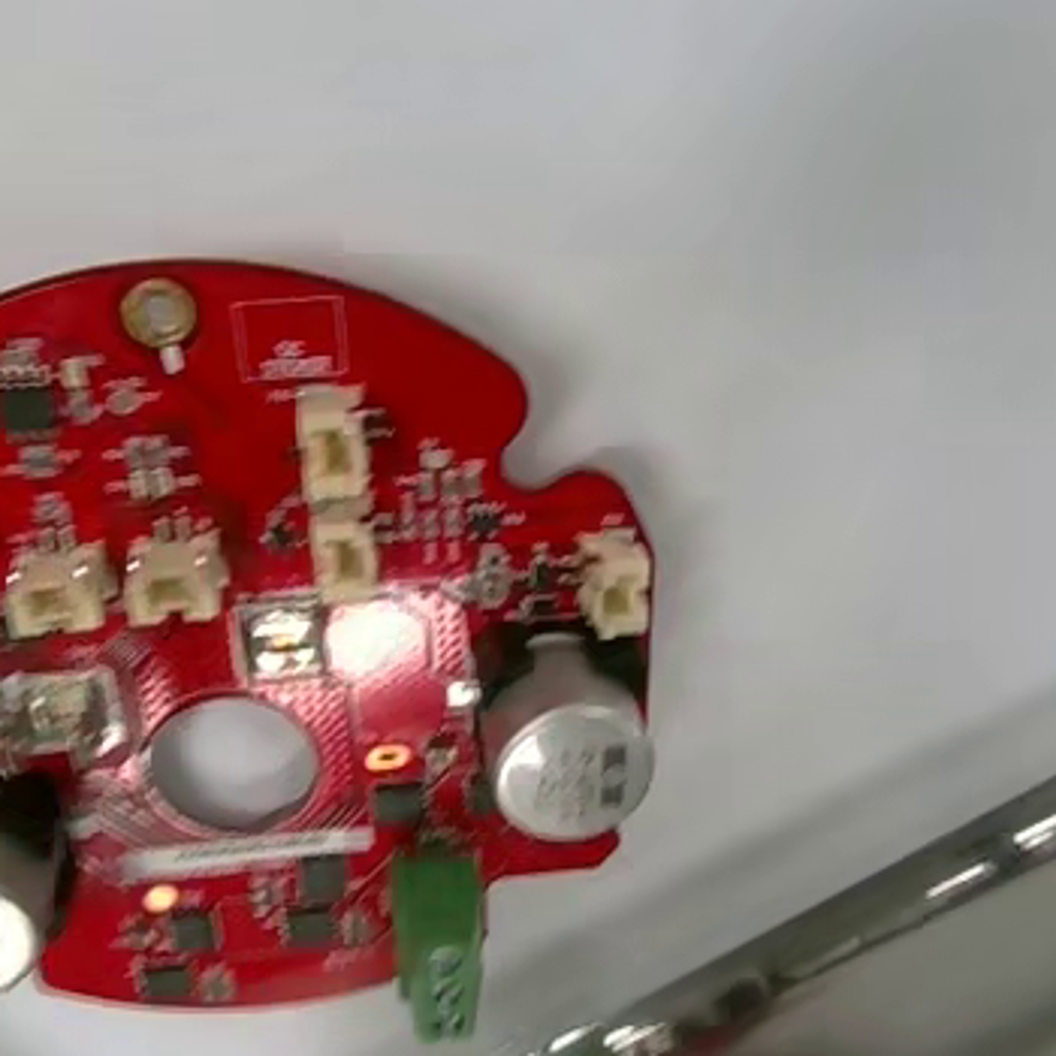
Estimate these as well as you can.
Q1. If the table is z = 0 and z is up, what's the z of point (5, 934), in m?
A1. 0.022 meters

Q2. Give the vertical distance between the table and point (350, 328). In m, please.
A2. 0.015 meters

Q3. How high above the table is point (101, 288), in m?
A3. 0.015 meters

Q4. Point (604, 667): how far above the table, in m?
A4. 0.017 meters

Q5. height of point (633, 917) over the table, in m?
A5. 0.000 meters

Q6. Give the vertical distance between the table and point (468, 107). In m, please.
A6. 0.000 meters

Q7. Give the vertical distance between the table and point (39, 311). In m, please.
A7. 0.015 meters

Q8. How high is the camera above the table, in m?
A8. 0.125 meters

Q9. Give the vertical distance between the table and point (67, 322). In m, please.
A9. 0.015 meters

